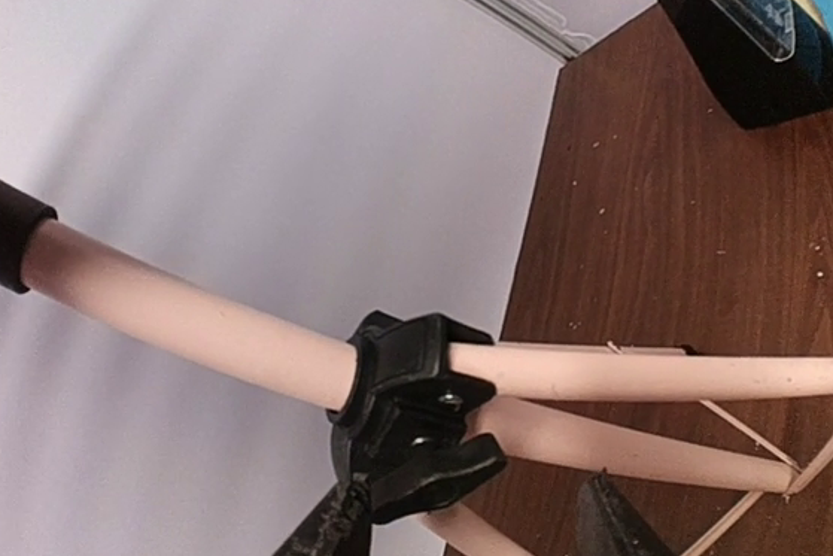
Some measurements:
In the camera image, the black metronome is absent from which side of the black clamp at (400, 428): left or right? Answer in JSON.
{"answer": "left"}
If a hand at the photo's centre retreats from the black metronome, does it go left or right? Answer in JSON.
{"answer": "left"}
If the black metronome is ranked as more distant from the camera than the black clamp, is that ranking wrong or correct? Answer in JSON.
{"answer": "correct"}
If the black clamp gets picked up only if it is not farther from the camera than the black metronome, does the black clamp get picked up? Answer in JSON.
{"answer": "yes"}
